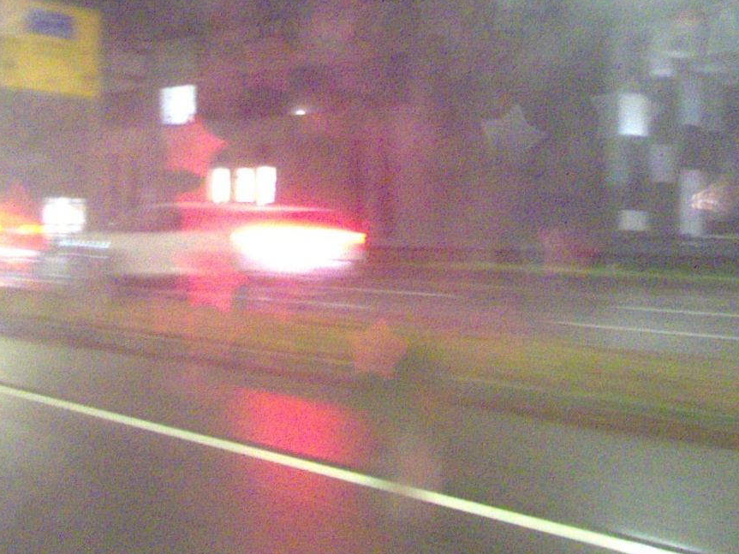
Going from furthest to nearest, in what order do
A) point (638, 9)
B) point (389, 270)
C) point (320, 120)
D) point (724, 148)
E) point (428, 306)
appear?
point (724, 148) → point (320, 120) → point (638, 9) → point (428, 306) → point (389, 270)

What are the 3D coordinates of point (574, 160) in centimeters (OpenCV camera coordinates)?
(663, -375, 2884)

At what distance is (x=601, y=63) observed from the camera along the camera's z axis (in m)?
28.1

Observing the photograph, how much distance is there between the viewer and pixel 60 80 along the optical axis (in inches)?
1042

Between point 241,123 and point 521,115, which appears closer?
point 521,115

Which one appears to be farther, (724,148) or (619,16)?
(724,148)

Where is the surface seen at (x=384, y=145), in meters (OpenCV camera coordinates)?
(0.57, -4.89, 32.60)

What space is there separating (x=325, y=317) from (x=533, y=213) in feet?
65.3

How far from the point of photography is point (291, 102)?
35328mm

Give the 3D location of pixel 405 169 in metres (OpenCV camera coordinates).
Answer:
(1.33, -3.96, 32.19)

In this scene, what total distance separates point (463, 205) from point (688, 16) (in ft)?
30.4

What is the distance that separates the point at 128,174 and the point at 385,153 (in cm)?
1465

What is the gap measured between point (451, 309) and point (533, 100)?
18.4 m

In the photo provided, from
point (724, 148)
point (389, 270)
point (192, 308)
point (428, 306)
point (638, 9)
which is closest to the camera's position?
point (192, 308)

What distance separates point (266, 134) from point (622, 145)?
14338 millimetres

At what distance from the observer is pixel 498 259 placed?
87.3 feet

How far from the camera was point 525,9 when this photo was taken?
24.2 metres

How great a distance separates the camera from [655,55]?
105 feet

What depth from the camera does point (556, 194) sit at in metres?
29.2

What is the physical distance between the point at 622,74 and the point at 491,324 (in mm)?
20562

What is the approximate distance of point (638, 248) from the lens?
28.0 meters

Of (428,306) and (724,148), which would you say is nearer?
(428,306)

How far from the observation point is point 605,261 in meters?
24.9
